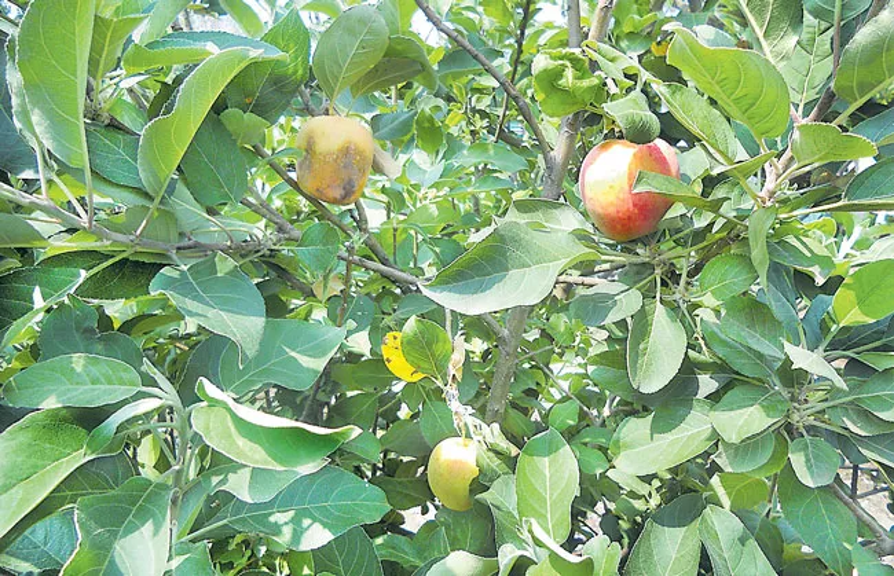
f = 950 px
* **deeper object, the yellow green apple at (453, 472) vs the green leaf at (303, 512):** the yellow green apple
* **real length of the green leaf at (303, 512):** 110 mm
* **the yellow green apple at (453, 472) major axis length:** 47 mm
